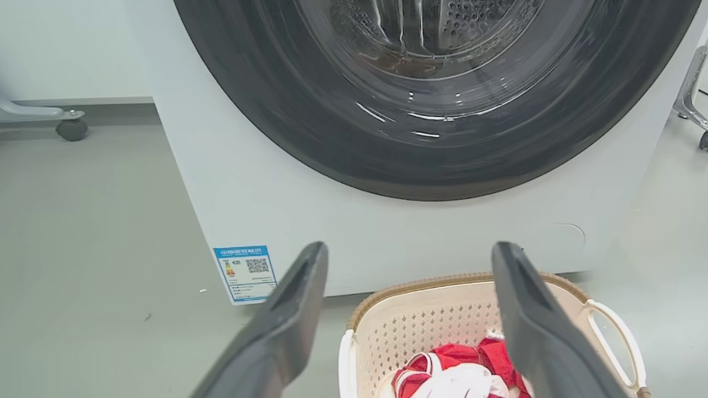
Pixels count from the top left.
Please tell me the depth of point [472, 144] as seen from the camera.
Depth: 0.47 meters.
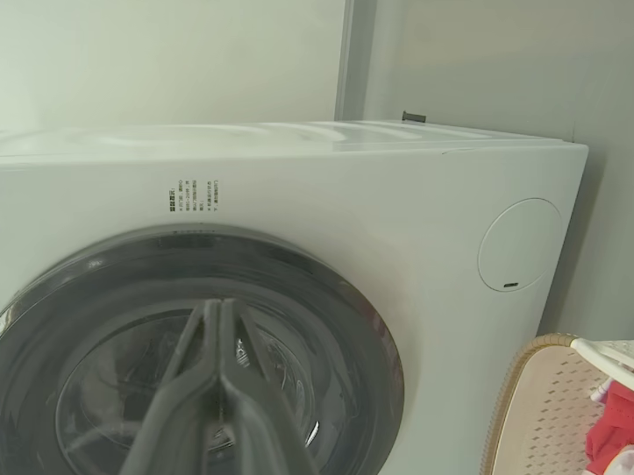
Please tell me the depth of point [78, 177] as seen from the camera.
Depth: 0.37 meters.
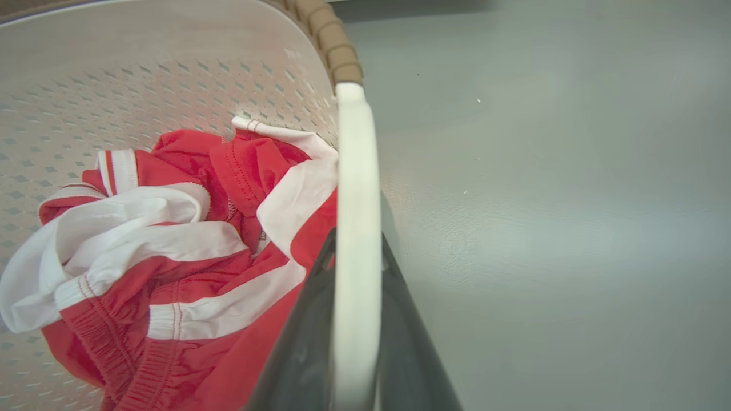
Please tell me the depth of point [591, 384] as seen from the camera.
Depth: 0.17 meters.
